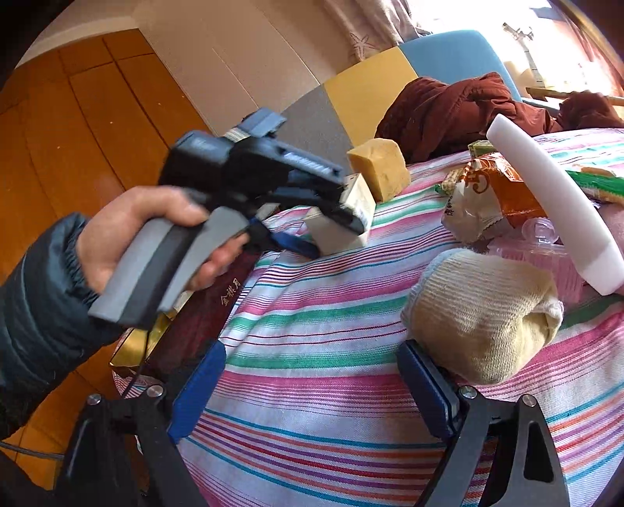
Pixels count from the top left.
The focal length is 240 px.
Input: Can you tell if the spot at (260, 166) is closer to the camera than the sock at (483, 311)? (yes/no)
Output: No
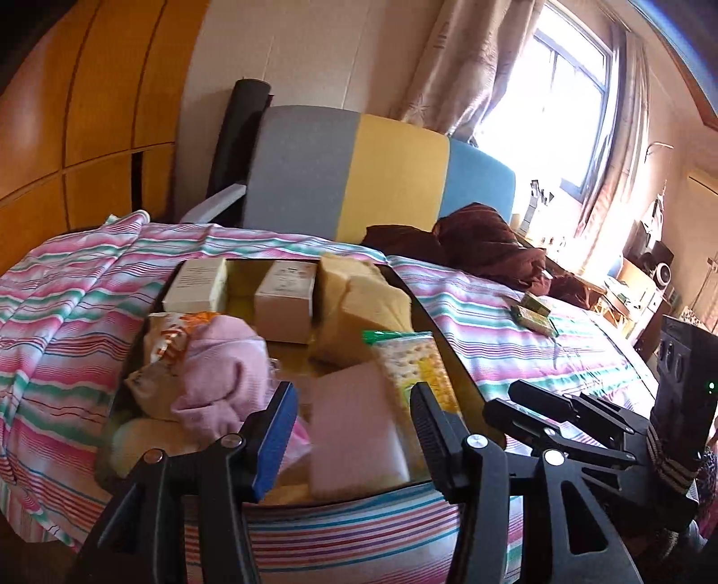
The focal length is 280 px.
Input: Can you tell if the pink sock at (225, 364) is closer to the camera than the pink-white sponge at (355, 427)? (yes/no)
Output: Yes
